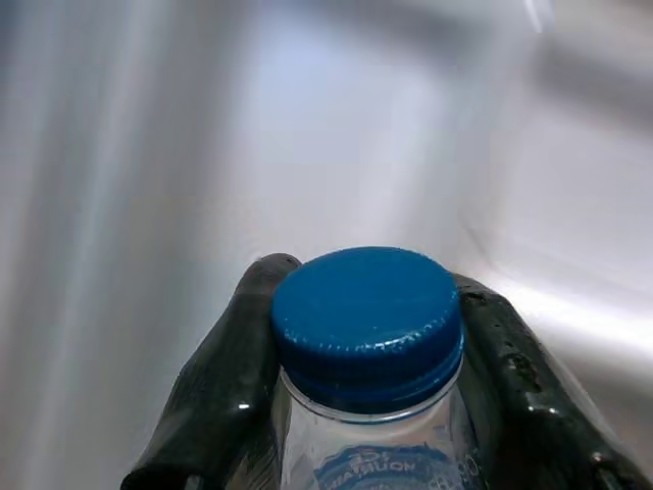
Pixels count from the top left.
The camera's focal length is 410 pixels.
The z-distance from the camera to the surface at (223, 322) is 2.7 inches.
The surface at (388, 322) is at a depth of 2.5 inches.
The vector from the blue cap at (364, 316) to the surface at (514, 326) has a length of 1.0 inches.
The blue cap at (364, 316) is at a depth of 2.5 inches.
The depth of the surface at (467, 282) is 3.1 inches.
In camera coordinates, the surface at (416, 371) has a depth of 2.4 inches.
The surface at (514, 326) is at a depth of 2.6 inches.
